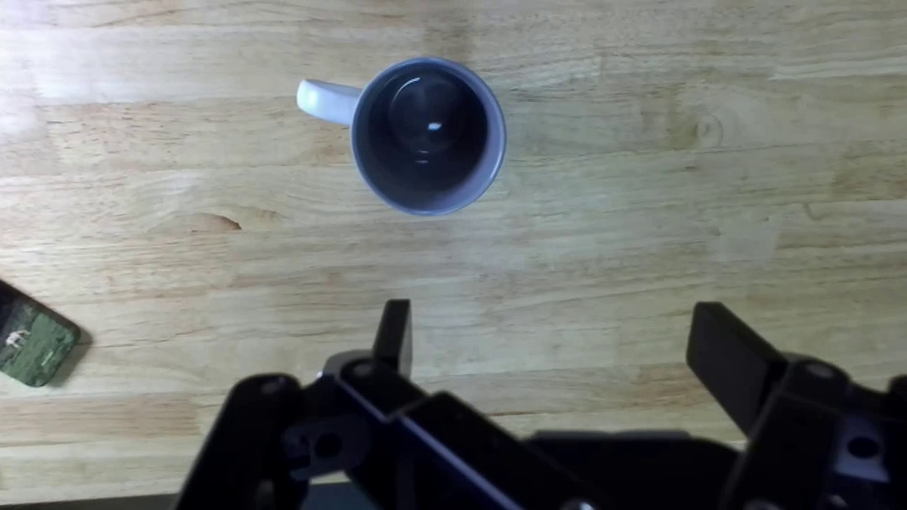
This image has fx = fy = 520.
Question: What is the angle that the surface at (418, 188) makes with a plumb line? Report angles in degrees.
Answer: 2

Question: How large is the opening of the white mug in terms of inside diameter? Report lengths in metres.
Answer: 0.077

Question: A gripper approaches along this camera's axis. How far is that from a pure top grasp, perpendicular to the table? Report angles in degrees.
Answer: 22

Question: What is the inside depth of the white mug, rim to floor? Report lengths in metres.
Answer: 0.125

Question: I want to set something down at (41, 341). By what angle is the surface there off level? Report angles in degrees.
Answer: 2

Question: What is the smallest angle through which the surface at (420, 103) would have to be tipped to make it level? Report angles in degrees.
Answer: 2

